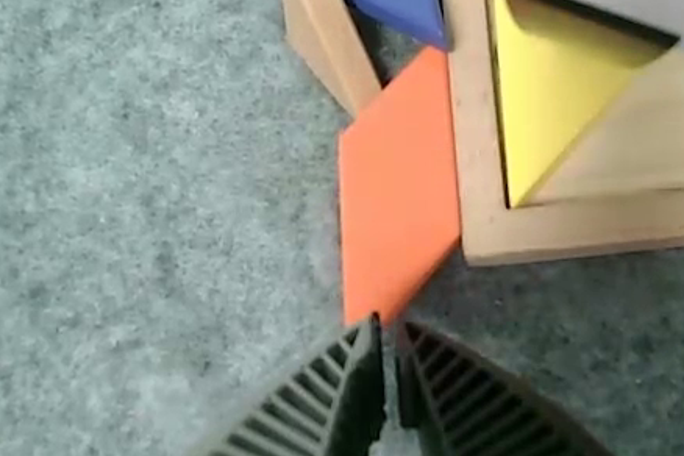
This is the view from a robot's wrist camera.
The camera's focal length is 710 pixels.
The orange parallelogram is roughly 0.023 m across.
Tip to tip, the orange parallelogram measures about 0.047 m.
